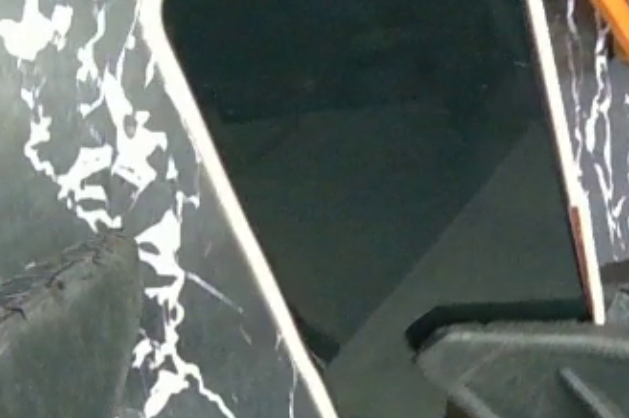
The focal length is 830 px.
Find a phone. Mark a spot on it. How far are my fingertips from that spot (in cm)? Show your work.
Where the fingertips would meet: at (387, 252), depth ~ 14.9 cm
Phone: at (346, 20), depth ~ 15.9 cm
Forward = object depth - fingertip depth = 15.9 - 14.9 = 1.0 cm
Right of the fingertips ~ -0.8 cm
Down from the fingertips ~ -4.3 cm
Distance = sqrt(forward**2 + right**2 + down**2) = sqrt(1.0**2 + (-0.8)**2 + (-4.3)**2) = 4.5 cm
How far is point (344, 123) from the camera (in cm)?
16.9
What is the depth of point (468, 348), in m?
0.197
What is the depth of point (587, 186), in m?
0.556
